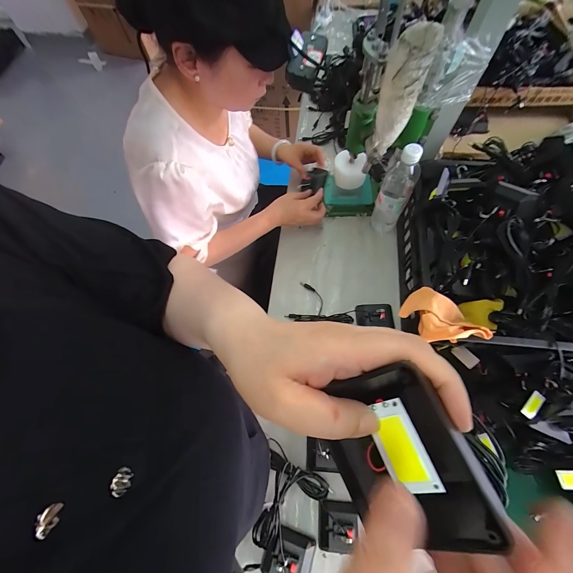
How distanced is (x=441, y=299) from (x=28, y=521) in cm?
52.1

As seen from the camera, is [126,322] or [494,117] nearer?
[126,322]

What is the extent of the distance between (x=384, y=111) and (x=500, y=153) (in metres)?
0.312

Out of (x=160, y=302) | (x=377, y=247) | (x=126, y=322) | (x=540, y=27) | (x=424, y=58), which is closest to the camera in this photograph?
(x=126, y=322)

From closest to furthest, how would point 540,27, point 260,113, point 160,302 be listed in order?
point 160,302 < point 540,27 < point 260,113

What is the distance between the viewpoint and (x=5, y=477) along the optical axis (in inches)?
4.76

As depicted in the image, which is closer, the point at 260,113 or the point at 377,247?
the point at 377,247

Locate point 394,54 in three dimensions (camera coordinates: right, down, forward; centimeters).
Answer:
(15.7, -33.8, 39.7)

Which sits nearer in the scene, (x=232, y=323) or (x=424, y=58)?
(x=232, y=323)

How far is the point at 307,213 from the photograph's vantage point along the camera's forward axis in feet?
2.122

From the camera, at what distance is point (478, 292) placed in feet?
1.612

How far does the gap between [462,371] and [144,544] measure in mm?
585

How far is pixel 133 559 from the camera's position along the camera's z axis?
153mm

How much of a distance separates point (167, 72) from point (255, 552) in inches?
32.61

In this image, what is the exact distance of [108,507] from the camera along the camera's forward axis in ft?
0.491

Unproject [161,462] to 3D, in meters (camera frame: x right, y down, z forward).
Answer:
(-0.085, 0.121, 0.186)

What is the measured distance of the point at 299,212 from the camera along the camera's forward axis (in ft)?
2.106

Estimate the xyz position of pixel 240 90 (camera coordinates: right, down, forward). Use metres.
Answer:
(-0.080, -0.343, 0.475)

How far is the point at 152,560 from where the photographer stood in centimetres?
16.2

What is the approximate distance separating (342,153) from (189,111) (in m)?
0.345

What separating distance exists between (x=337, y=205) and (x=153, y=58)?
0.474 meters

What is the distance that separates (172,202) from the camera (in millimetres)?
496

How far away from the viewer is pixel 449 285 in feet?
1.664
